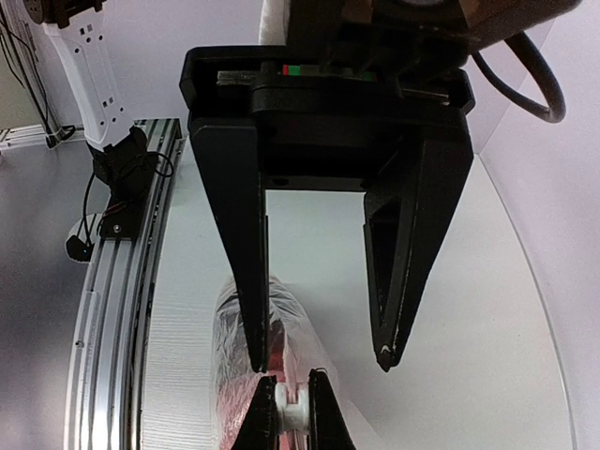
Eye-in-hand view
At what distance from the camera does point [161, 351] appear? The depth is 39.8 centimetres.
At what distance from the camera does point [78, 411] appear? The depth is 31.8 centimetres.
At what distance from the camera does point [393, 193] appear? The depth is 11.2 centimetres.
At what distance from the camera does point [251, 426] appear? The depth is 6.6 centimetres.
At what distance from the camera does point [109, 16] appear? The depth is 42.6 centimetres.
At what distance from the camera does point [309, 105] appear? The depth is 8.7 centimetres.
